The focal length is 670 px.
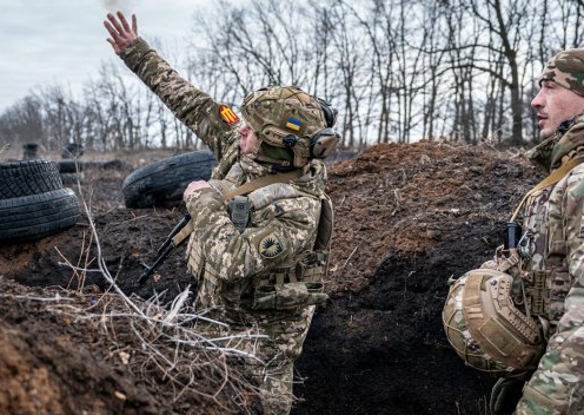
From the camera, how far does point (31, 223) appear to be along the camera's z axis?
7.45 meters

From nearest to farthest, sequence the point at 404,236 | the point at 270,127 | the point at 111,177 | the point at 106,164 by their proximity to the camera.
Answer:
the point at 270,127 < the point at 404,236 < the point at 111,177 < the point at 106,164

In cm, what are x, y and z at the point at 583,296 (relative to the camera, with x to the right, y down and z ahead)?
(110, 33, 265)

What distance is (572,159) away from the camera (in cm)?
291

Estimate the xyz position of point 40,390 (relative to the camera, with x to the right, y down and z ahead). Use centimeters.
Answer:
(-63, 46, 166)

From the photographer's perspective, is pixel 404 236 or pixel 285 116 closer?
pixel 285 116

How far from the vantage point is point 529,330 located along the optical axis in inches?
117

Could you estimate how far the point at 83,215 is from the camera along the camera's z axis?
8702 mm

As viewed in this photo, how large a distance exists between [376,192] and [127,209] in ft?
10.8

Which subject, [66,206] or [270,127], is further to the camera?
[66,206]

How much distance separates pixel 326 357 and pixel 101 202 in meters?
7.53

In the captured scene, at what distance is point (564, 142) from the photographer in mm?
2949

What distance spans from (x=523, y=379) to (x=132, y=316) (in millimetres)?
1849

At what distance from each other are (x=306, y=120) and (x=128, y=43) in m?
1.61

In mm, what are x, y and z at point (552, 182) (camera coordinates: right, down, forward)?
(1114, -113, 2954)

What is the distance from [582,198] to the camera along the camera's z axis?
2705mm

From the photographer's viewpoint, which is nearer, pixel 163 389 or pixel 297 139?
pixel 163 389

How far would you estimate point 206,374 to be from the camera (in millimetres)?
2351

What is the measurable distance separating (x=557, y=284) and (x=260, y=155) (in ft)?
5.13

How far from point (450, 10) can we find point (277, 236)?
3203 cm

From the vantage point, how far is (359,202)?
7867 mm

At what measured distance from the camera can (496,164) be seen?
8215 millimetres

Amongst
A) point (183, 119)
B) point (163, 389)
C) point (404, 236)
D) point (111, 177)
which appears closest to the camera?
point (163, 389)
